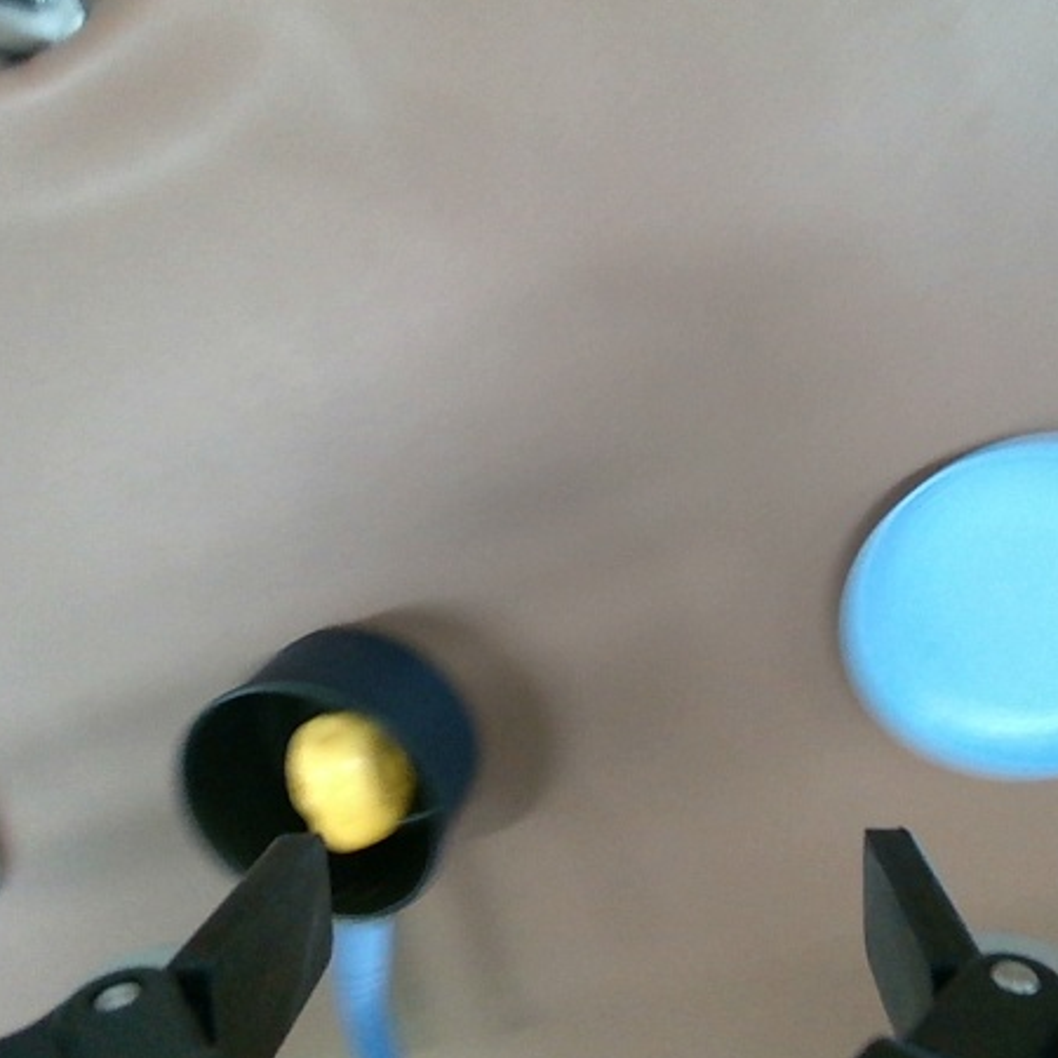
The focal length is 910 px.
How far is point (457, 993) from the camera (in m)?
0.70
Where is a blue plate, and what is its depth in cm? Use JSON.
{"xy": [1045, 605], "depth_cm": 50.1}
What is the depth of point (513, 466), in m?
0.54
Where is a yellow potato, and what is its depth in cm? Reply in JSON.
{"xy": [351, 779], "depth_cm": 56.6}
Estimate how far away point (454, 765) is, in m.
0.56
